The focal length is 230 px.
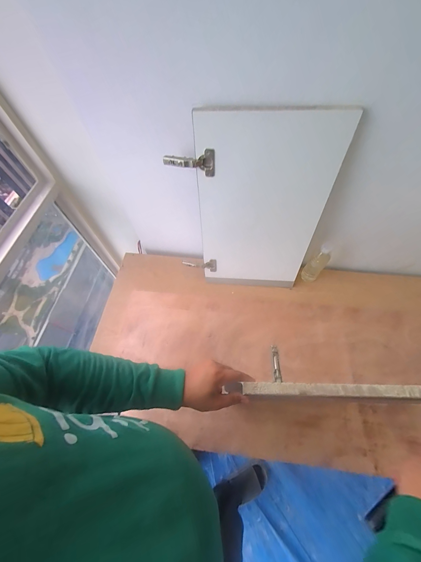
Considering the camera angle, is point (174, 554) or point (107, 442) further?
point (107, 442)

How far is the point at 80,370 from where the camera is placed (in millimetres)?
370

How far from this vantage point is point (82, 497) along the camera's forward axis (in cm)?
18.9

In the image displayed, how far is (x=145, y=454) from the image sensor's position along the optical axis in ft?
0.90

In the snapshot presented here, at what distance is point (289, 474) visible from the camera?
1068 mm

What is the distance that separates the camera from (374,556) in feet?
0.86

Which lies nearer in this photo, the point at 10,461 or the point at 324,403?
the point at 10,461

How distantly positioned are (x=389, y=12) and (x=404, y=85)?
15.9 cm

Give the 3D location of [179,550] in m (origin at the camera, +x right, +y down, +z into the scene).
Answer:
(-0.028, 0.243, 0.209)

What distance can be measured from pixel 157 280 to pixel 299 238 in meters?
0.52

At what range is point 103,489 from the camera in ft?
0.68

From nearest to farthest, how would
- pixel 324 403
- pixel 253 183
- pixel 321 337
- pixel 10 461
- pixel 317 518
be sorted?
pixel 10 461, pixel 253 183, pixel 324 403, pixel 321 337, pixel 317 518

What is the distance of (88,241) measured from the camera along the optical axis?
99.6cm

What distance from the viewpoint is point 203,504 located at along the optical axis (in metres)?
0.27

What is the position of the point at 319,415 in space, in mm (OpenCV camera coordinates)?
(310, 384, 659)

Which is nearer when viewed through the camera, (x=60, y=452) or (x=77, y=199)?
(x=60, y=452)

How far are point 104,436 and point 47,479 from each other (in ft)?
0.27

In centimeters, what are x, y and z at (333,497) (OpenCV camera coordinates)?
(53.1, 93.6, 100.2)

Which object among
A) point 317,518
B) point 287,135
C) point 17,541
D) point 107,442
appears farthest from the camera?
point 317,518

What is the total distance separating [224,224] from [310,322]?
438 millimetres

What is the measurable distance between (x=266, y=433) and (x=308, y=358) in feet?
0.83

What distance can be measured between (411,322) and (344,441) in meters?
0.45

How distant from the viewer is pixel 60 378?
0.35 metres
